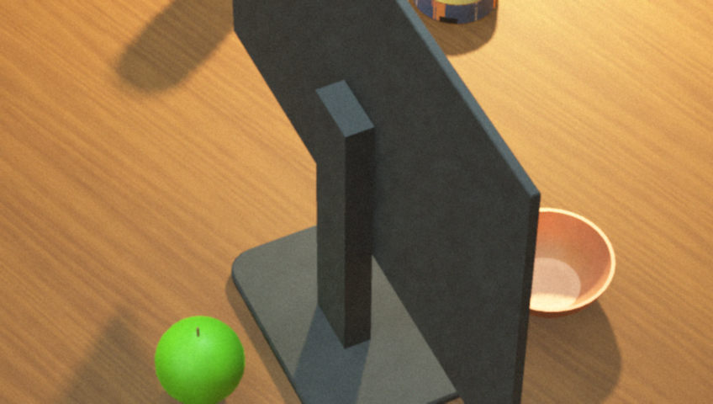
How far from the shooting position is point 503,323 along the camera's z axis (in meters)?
1.768

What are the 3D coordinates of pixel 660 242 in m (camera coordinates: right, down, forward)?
(0.271, 0.036, 2.180)

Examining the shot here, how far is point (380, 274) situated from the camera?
84.31 inches

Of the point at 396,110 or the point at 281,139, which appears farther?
the point at 281,139

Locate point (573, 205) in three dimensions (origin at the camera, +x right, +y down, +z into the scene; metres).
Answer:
(0.195, 0.003, 2.208)

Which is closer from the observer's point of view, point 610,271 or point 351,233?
point 351,233

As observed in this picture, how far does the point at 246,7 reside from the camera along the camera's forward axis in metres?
2.116

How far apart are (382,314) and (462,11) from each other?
366 millimetres

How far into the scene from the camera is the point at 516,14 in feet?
7.759

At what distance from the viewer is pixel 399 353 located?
82.12 inches

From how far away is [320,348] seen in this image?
6.853 ft

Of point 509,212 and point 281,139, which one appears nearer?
point 509,212

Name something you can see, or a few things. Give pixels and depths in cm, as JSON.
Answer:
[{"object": "monitor", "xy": [393, 205], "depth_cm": 191.6}]

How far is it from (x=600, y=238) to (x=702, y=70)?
0.877 ft

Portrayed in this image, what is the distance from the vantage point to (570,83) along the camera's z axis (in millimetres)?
2306

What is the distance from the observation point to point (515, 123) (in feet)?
7.456

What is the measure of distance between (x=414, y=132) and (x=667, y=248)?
44.4 centimetres

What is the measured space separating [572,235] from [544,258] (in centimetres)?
3.2
